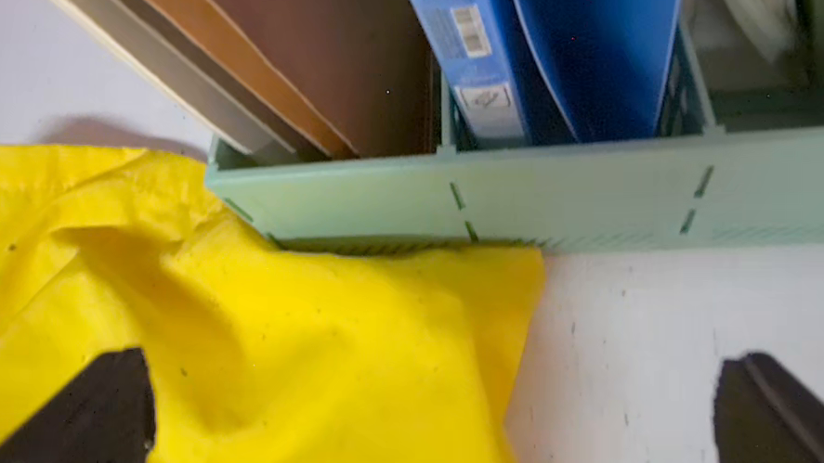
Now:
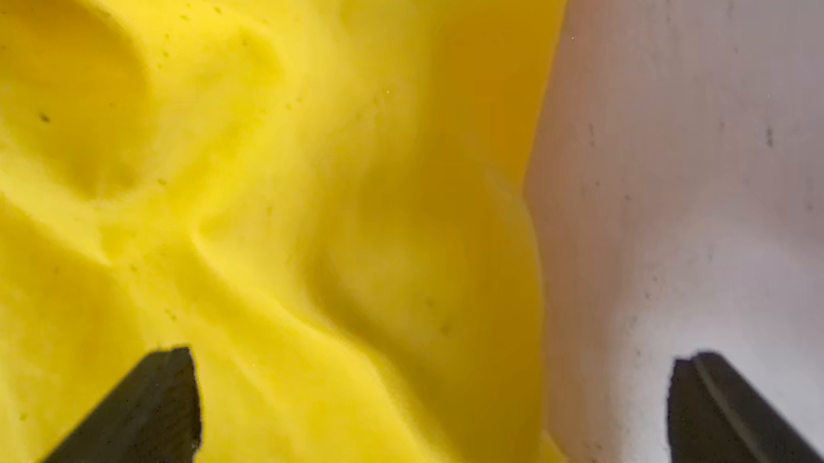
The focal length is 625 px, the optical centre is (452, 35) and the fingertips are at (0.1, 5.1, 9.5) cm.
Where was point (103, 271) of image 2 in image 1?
out of view
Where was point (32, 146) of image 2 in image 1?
[173, 392]
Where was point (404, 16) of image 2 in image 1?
[461, 328]
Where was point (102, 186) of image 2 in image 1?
[220, 425]
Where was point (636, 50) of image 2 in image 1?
[556, 362]
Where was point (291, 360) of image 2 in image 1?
out of view
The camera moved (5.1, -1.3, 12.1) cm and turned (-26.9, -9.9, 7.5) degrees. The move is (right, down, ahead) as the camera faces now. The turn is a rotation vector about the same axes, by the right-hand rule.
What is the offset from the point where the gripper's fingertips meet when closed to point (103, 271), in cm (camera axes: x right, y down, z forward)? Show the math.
In image 1: out of view, so can't triangulate
Estimated depth ≈ 15.6 cm
Right of the camera ≈ -8.7 cm
Down from the camera ≈ 5.5 cm
Offset = (right, down, depth) − fingertips = (-8.7, 5.5, 15.6) − (0.1, 5.1, 9.5) = (-8.8, 0.4, 6.1) cm
If I closed now, would that point be between the fingertips? no
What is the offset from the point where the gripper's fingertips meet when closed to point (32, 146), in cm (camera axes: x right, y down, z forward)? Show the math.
In image 1: (173, 392)
Lens distortion: small
With the camera's turn undone = (173, 392) rotated by (26.9, 9.9, -7.5) degrees = (346, 78)
Shift in x = 346 − 32 = 314 px
Pixels from centre = 346 − 452 = -106 px
Depth = (focal length × move right − pixels from centre × move ahead) / shift = (625 × 5.1 − (-106) × 12.1) / 314 = (3187.5 − (-1282.6)) / 314 = 4470.1 / 314 = 14.2 cm
Right of the camera ≈ -9.6 cm
Down from the camera ≈ 2.3 cm
Offset = (right, down, depth) − fingertips = (-9.6, 2.3, 14.2) − (0.1, 5.1, 9.5) = (-9.7, -2.8, 4.7) cm
If I closed now, would that point be between the fingertips? no
